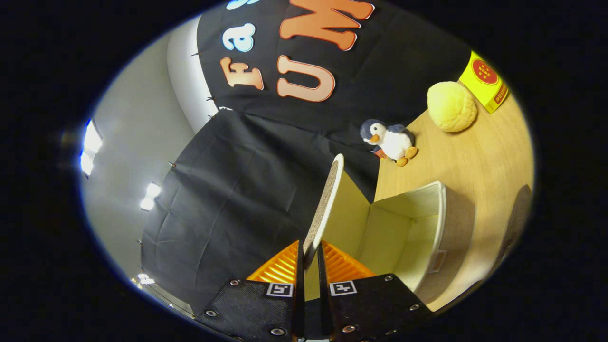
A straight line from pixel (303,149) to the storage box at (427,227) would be 87.7 centimetres long.
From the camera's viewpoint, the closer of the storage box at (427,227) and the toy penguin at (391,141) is the storage box.
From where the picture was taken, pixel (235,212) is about 82.2 centimetres away.
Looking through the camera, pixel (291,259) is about 10.2 centimetres away.
